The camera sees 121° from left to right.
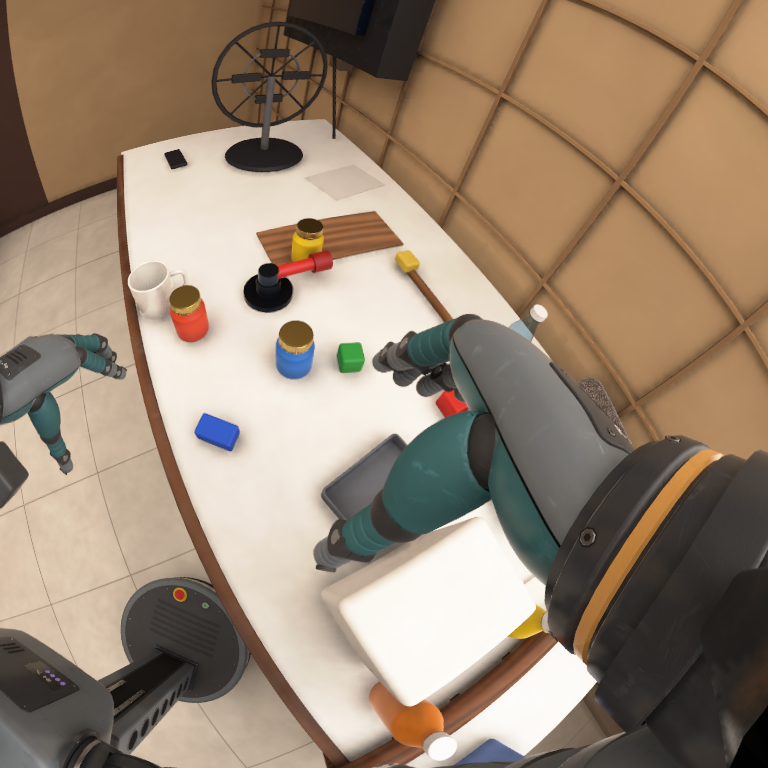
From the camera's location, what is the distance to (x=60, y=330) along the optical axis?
138.6 cm

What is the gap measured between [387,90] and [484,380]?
4.657 ft

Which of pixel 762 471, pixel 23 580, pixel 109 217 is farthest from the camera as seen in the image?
pixel 109 217

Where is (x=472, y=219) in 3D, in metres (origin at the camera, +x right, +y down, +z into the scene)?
(0.269, -0.500, 1.006)

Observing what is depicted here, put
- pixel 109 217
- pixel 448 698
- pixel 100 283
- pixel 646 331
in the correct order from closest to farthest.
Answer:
pixel 448 698 → pixel 646 331 → pixel 100 283 → pixel 109 217

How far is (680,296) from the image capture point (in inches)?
22.74

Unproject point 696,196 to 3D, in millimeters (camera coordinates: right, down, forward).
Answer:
(617, -370, 460)

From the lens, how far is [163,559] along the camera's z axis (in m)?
1.102

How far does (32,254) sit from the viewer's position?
1529 millimetres

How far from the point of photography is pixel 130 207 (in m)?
0.786

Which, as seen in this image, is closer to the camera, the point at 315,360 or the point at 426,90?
the point at 315,360

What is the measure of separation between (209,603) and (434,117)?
5.579ft

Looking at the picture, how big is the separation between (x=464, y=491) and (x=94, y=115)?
9.973ft

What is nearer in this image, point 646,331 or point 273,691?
point 646,331

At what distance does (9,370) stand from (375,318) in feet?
2.251

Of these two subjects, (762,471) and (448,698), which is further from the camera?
(448,698)

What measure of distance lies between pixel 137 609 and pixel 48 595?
586mm

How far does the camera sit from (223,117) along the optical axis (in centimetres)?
207.8

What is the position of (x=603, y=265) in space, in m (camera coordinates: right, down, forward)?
(0.517, -0.279, 0.718)

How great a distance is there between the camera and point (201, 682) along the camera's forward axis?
30.19 inches

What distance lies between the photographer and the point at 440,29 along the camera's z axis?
726mm

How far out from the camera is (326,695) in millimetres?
412

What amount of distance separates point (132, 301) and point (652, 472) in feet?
2.837
